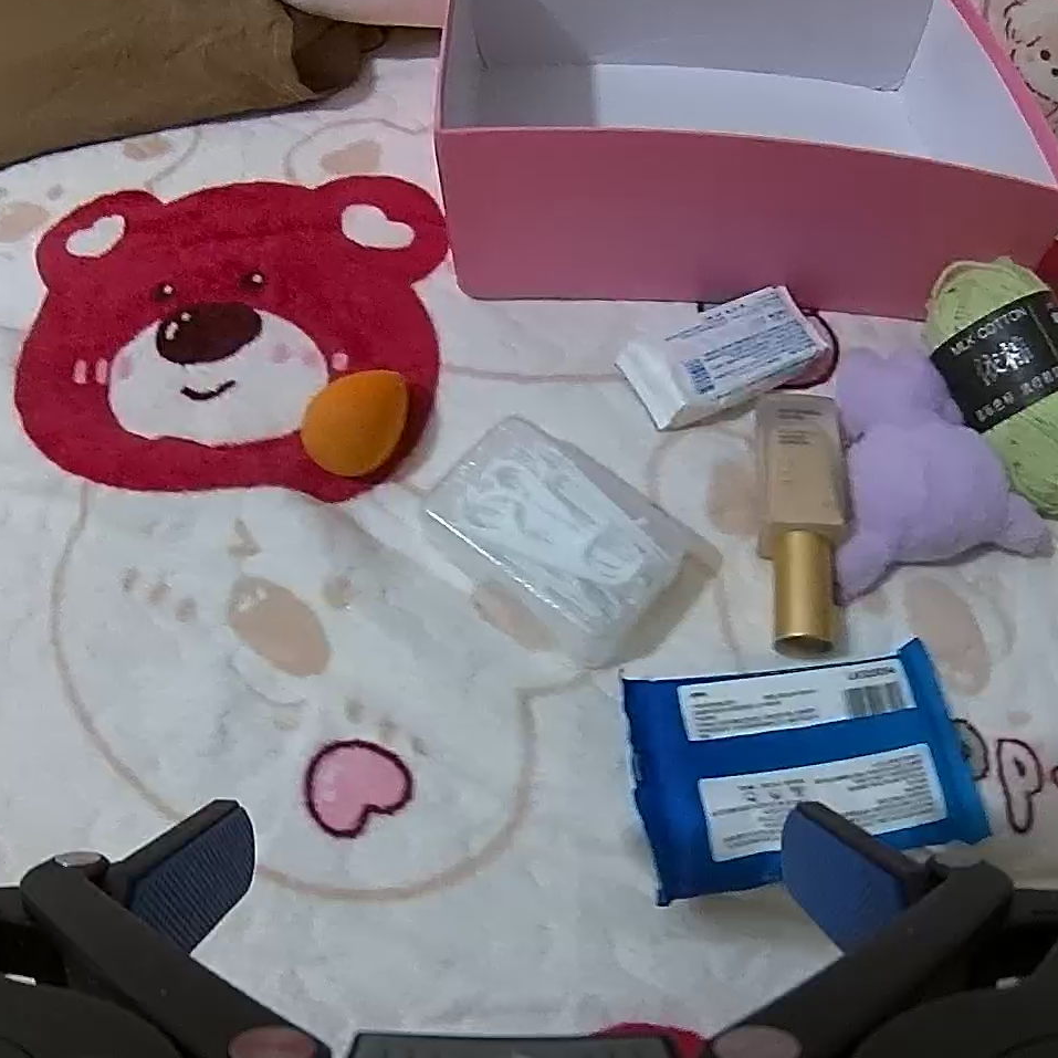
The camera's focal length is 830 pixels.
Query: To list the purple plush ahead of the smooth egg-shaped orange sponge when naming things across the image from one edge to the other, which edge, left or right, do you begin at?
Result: right
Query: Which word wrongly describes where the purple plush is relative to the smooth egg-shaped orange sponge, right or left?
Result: left
